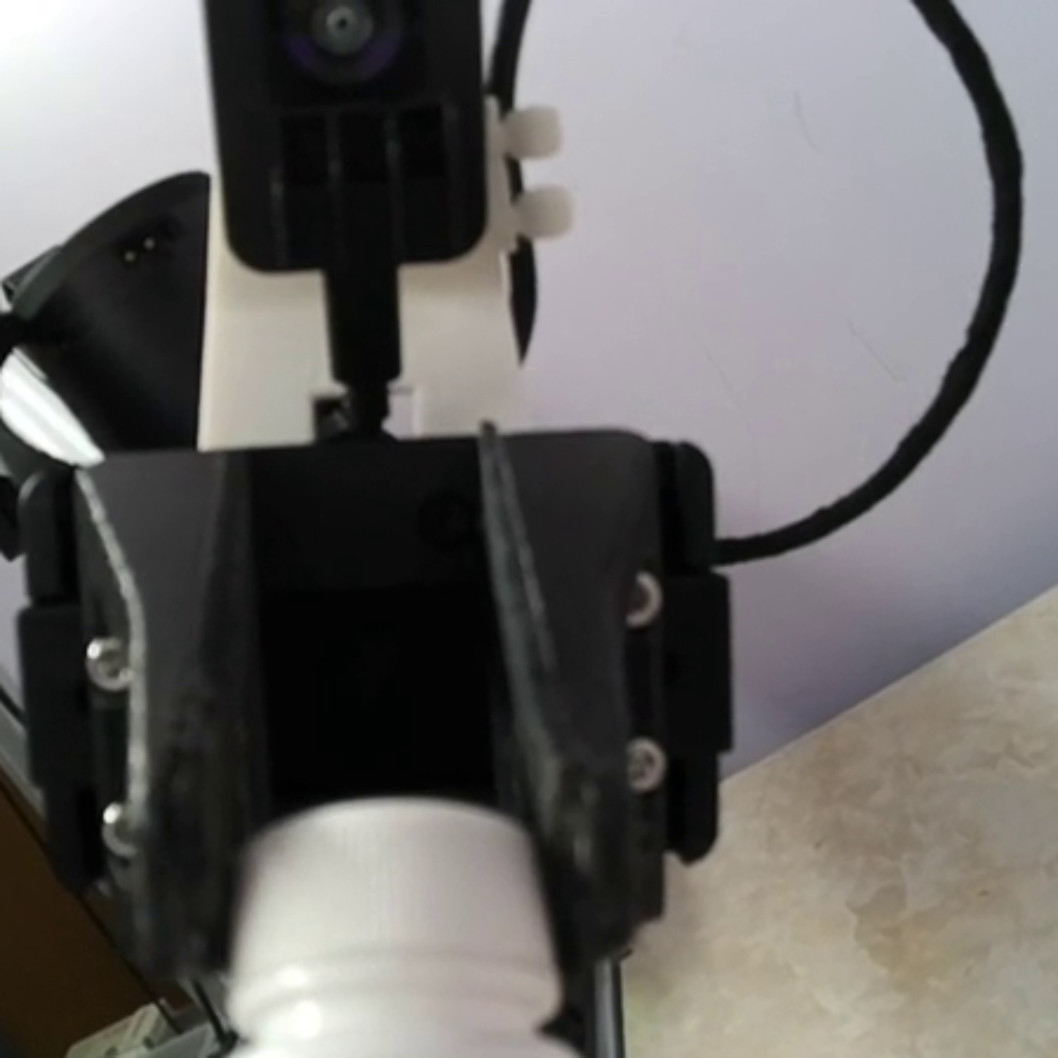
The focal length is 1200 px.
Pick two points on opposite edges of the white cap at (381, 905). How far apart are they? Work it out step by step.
True size ≈ 2.3 cm
Endpoints: (241, 903), (544, 908)
Size in pixels = √((544 − 241)² + (908 − 903)²) = 303 px
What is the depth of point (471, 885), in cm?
8.3
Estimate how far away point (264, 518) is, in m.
0.16
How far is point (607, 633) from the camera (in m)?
0.11
